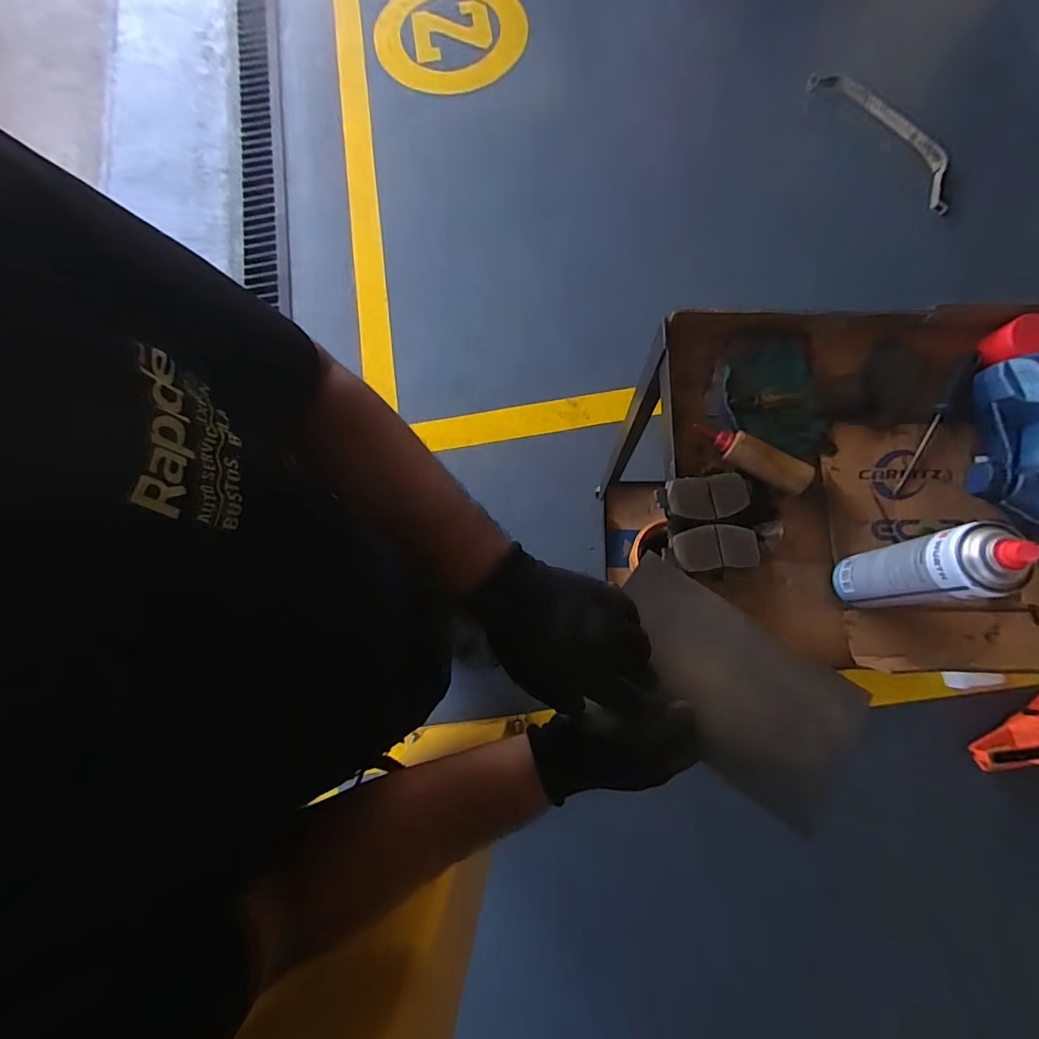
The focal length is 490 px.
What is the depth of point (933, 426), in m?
0.645
